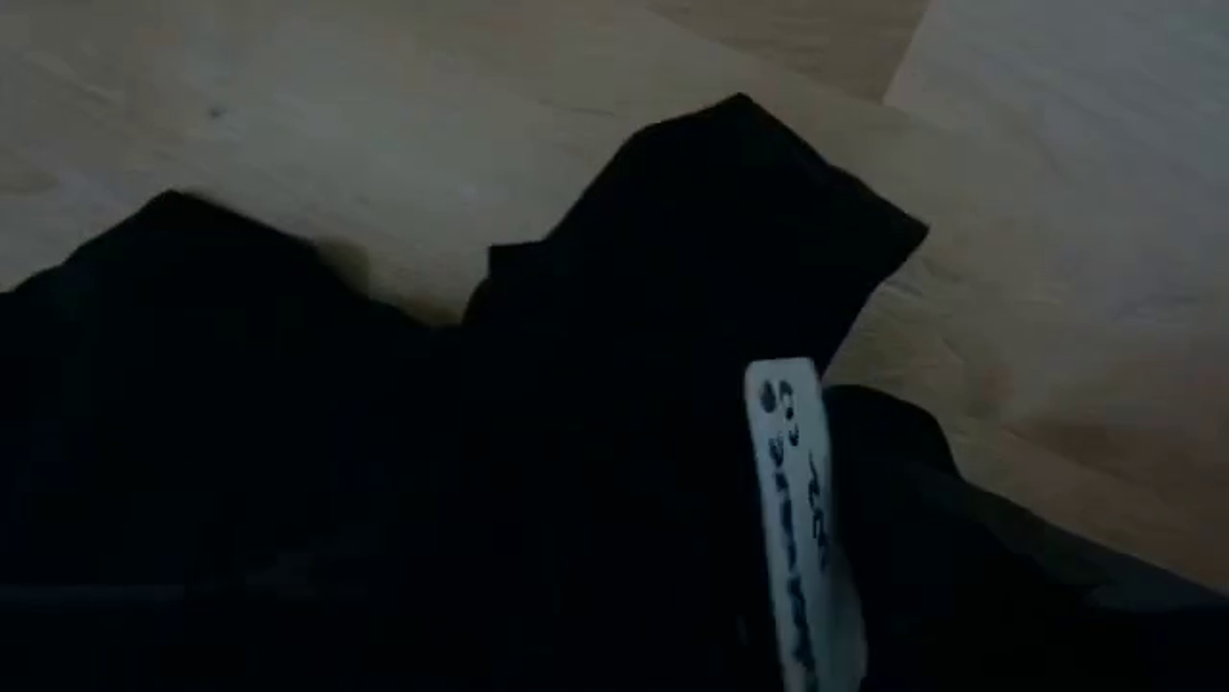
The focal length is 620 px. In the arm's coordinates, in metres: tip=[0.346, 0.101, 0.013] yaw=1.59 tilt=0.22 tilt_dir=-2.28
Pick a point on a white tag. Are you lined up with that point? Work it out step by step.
White tag: at (817, 612)
Going straight down, the gripper lands at: (682, 455)
Error right in the picture ≈ 0.023 m
Error up in the picture ≈ -0.017 m
Picture right, in the arm's axes = (cos(yaw), sin(yaw)) = (cos(1.59), sin(1.59)) = (-0.019, 1.000)
Picture up, in the arm's axes = (-sin(yaw), cos(yaw)) = (-1.000, -0.019)
Move = error right * picture right + error up * picture up = 0.023 * (-0.019, 1.000) + (-0.017) * (-1.000, -0.019) = (0.017, 0.023) m
New position = tip + move = (0.346, 0.101) + (0.017, 0.023) = (0.363, 0.124) m
Distance to move = sqrt(0.017^2 + 0.023^2) = 0.029 m
Lined up (within 0.02 m)? 0.029 >= 0.02, so no
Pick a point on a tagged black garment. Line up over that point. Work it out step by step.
Tagged black garment: at (509, 433)
Going straight down, the gripper lands at: (682, 455)
Error right in the picture ≈ -0.028 m
Error up in the picture ≈ 0.007 m
Picture right, in the arm's axes = (cos(yaw), sin(yaw)) = (cos(1.59), sin(1.59)) = (-0.019, 1.000)
Picture up, in the arm's axes = (-sin(yaw), cos(yaw)) = (-1.000, -0.019)
Move = error right * picture right + error up * picture up = -0.028 * (-0.019, 1.000) + 0.007 * (-1.000, -0.019) = (-0.006, -0.028) m
New position = tip + move = (0.346, 0.101) + (-0.006, -0.028) = (0.340, 0.073) m
Distance to move = sqrt((-0.006)^2 + (-0.028)^2) = 0.029 m
Already lined up (within 0.02 m)? 0.029 >= 0.02, so no
